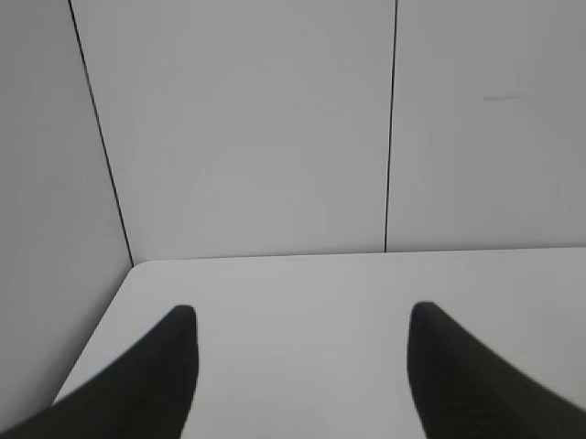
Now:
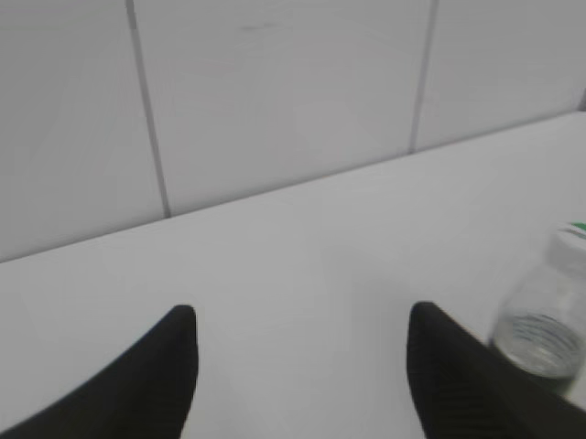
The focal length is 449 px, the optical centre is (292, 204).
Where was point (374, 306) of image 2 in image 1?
[576, 372]
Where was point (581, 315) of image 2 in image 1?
out of view
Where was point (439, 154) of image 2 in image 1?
out of view
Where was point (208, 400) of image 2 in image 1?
[403, 402]
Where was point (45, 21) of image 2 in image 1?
[327, 76]
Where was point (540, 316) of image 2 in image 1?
out of view
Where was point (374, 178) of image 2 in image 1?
out of view
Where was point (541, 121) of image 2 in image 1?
out of view
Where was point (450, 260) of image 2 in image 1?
out of view
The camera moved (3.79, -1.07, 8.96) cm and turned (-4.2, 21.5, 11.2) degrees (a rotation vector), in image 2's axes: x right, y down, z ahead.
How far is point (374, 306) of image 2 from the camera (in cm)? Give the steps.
Same point in image 1: (576, 372)
Lens distortion: small
Without the rotation = (576, 372) rotated by (4.2, -21.5, -11.2) degrees = (394, 280)
Disparity in y = 280 - 306 = -26 px
Pixels from centre = 280 - 204 = 76 px
Depth = (focal length · move down - pixels from centre · move ahead) / disparity = (449 · (-1.07) - 76 · 8.96) / (-26) = (-480.43 - 680.96) / (-26) = -1161.39 / (-26) = 44.7 cm
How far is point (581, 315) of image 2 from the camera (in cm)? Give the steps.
Same point in image 1: out of view, so can't triangulate
Depth ≈ 28.6 cm
